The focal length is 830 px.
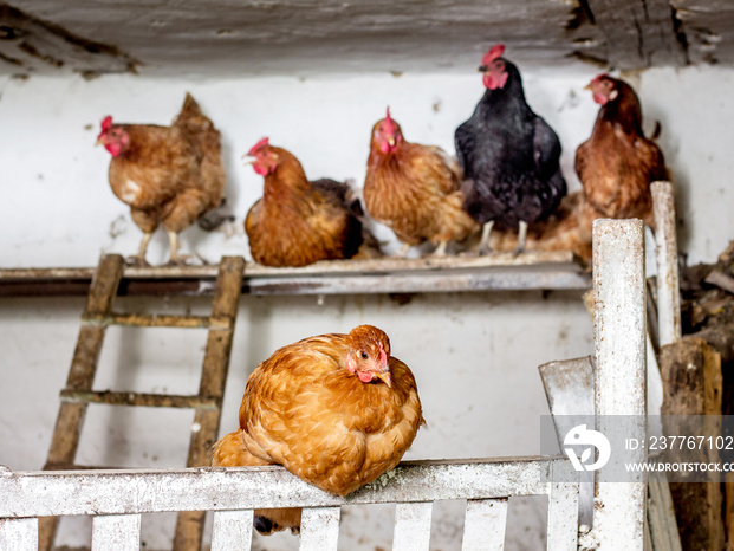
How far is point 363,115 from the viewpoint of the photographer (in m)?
3.39

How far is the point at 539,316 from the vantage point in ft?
10.8

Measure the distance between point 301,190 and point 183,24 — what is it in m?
0.69

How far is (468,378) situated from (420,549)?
6.34ft

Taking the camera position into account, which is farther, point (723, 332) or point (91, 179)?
point (91, 179)

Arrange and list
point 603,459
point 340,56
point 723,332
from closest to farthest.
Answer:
point 603,459 → point 723,332 → point 340,56

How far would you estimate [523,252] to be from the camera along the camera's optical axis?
275 centimetres

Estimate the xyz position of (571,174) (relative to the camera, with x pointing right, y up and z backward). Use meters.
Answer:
(0.80, 0.39, -3.26)

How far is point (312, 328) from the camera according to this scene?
11.2 ft

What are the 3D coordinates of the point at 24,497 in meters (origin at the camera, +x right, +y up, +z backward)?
(-0.54, -0.35, -1.30)

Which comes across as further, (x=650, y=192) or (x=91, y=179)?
(x=91, y=179)

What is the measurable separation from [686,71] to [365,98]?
1.24m

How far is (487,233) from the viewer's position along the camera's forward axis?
2943 millimetres

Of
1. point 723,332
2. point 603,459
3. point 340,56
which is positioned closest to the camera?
point 603,459

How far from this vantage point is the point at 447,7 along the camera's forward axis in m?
2.64

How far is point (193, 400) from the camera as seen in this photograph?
107 inches

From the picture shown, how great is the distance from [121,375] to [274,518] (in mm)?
1945

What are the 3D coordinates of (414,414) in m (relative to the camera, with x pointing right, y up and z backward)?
(0.08, -0.24, -1.44)

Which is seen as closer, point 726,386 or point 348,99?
point 726,386

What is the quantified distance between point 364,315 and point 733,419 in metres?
1.44

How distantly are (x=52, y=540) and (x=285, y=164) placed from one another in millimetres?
1459

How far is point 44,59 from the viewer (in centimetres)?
329

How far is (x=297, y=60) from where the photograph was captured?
3230 mm
